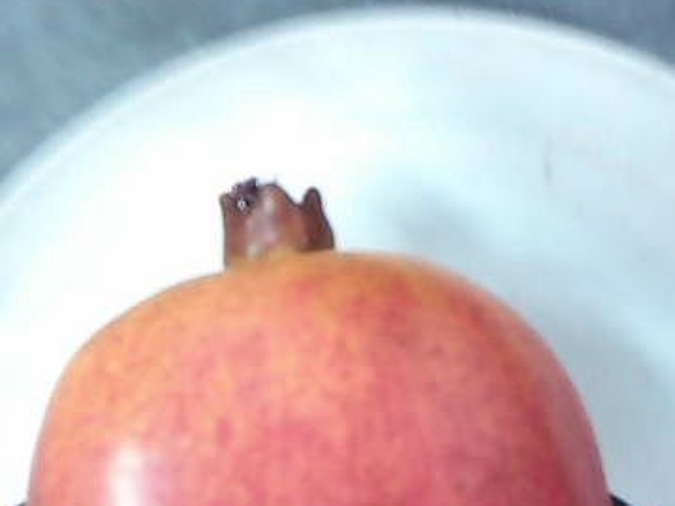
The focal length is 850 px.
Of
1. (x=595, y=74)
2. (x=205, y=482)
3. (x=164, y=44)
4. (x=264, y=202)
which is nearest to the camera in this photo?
(x=205, y=482)

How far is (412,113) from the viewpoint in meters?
0.177

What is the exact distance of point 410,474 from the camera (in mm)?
81

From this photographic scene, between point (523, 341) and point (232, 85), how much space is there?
0.101m

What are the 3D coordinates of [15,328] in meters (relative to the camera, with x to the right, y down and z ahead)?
(-0.069, 0.016, 0.181)

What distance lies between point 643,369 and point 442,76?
0.070 m

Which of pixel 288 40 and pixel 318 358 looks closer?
pixel 318 358

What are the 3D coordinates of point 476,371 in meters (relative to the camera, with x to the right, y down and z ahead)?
(0.015, 0.013, 0.090)

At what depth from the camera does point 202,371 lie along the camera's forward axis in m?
0.087

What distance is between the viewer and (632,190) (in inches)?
6.56

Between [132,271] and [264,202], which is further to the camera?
[132,271]

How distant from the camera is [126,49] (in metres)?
0.213

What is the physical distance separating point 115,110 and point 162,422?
10.8cm

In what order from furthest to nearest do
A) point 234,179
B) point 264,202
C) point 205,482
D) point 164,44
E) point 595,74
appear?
point 164,44, point 234,179, point 595,74, point 264,202, point 205,482

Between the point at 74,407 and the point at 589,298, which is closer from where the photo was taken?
the point at 74,407

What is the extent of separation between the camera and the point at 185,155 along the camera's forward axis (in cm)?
18.3

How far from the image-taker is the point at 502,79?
0.558ft

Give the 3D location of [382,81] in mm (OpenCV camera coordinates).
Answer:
(9, -35, 177)

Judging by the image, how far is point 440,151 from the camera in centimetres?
17.8

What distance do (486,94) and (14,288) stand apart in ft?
0.348

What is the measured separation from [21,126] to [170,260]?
0.058 metres

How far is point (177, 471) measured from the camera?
81 millimetres
